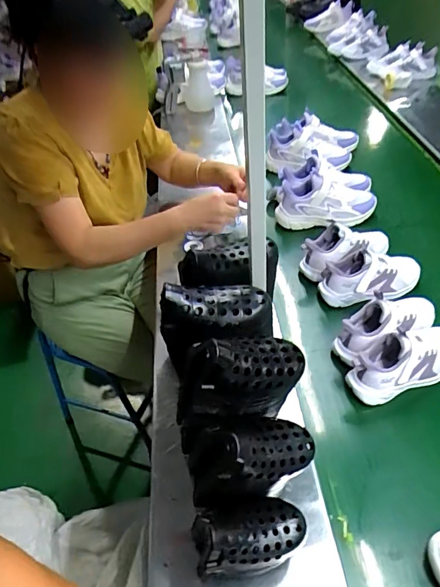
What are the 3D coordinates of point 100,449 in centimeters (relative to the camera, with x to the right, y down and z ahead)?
(-41.5, 54.5, 153.0)

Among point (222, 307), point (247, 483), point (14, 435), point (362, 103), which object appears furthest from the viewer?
point (362, 103)

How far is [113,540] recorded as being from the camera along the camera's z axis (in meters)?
1.161

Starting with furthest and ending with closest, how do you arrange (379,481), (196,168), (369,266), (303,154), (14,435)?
(14,435), (303,154), (196,168), (369,266), (379,481)

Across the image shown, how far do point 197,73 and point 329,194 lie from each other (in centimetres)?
72.5

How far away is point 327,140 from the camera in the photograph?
1.249m

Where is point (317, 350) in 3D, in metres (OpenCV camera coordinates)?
(0.178, 0.103, 0.798)

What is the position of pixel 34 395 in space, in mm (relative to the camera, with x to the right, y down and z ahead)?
(-690, 379, 1629)

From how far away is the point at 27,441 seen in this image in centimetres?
157.2

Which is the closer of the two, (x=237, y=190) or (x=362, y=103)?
(x=237, y=190)

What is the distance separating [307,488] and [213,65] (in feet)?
5.176

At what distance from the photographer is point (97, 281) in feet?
3.538

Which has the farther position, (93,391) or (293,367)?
(93,391)

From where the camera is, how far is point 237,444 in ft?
1.492

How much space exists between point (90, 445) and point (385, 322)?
1.187 meters

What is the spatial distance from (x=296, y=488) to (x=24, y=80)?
1.035 meters

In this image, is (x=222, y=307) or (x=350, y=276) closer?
(x=222, y=307)

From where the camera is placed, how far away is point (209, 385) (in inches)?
19.31

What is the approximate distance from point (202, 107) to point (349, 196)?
2.785 ft

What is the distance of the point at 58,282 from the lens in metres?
1.036

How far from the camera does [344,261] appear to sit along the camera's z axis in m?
0.874

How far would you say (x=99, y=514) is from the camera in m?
1.214

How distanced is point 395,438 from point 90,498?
1.095 meters
